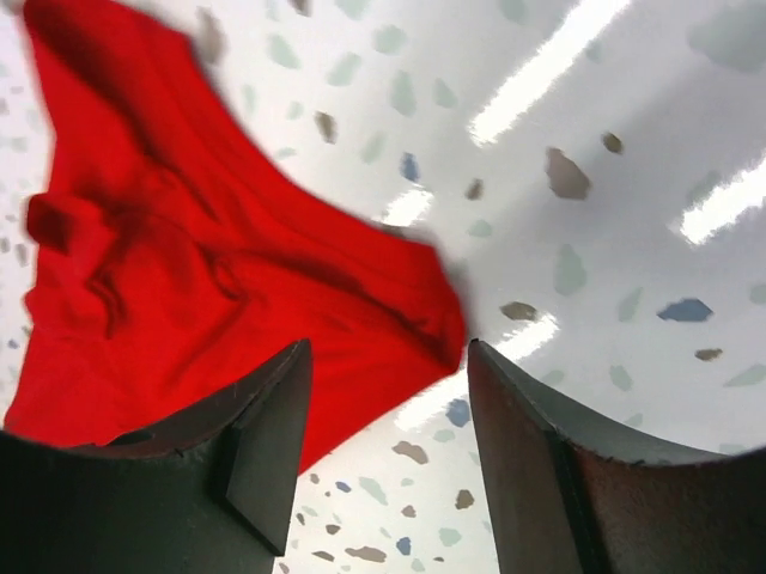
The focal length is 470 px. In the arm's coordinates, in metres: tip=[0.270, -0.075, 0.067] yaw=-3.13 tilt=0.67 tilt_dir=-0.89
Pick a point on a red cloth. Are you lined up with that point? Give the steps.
Red cloth: at (187, 262)
Spot straight below the gripper: (446, 296)
Offset right in the picture ≈ -0.140 m
Offset up in the picture ≈ -0.001 m
Picture right, in the arm's axes = (cos(yaw), sin(yaw)) = (cos(-3.13), sin(-3.13)) = (-1.000, -0.012)
Picture up, in the arm's axes = (-sin(yaw), cos(yaw)) = (0.012, -1.000)
Move = offset right × picture right + offset up × picture up = -0.140 × (-1.000, -0.012) + (-0.001) × (0.012, -1.000) = (0.140, 0.003) m
Goal = tip + move = (0.270, -0.075) + (0.140, 0.003) = (0.410, -0.072) m
Distance to move = √(0.140² + 0.003²) = 0.140 m
Lined up (within 0.02 m)? 0.140 ≥ 0.02, so no
